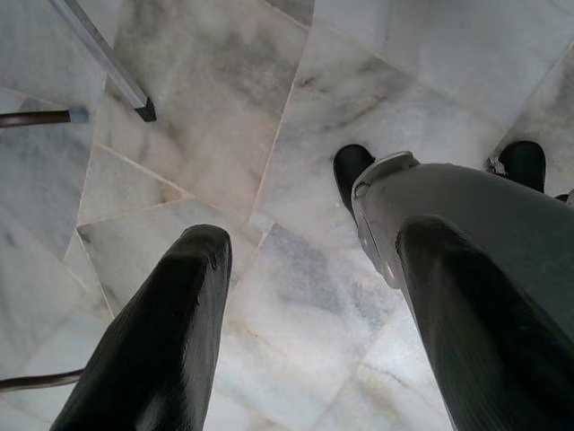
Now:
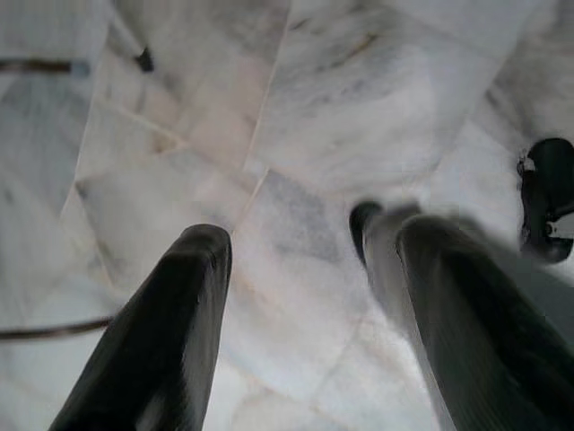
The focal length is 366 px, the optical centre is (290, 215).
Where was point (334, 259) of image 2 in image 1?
[334, 309]
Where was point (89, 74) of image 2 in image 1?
[88, 119]
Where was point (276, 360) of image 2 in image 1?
[278, 396]
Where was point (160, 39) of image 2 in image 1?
[162, 88]
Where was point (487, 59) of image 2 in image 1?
[491, 127]
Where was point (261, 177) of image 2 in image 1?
[266, 231]
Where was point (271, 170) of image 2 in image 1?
[275, 224]
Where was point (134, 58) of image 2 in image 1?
[136, 109]
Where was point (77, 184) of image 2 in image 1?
[80, 229]
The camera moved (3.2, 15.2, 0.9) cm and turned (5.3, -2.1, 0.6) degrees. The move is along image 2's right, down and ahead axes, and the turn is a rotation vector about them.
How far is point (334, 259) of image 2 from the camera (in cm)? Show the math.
In image 1: (334, 309)
Lens distortion: small
Corrected for the turn = (334, 309) rotated by (-5.3, 2.1, -0.6) degrees = (350, 346)
Parallax in y = 346 − 259 = 87 px
Pixels from centre = 346 − 215 = 131 px
Depth = (focal length × move down − pixels from centre × move ahead) ÷ parallax = (366 × 15.2 − 131 × 0.9) ÷ 87 = (5563.2 − 117.9) ÷ 87 = 5445.3 ÷ 87 = 62.6 cm
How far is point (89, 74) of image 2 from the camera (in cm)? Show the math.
In image 1: (88, 119)
Lens distortion: small
Corrected for the turn = (88, 119) rotated by (-5.3, 2.1, -0.6) degrees = (108, 158)
Parallax in y = 158 − 74 = 84 px
Pixels from centre = 158 − 215 = -57 px
Depth = (focal length × move down − pixels from centre × move ahead) ÷ parallax = (366 × 15.2 − (-57) × 0.9) ÷ 84 = (5563.2 − (-51.3)) ÷ 84 = 5614.5 ÷ 84 = 66.8 cm
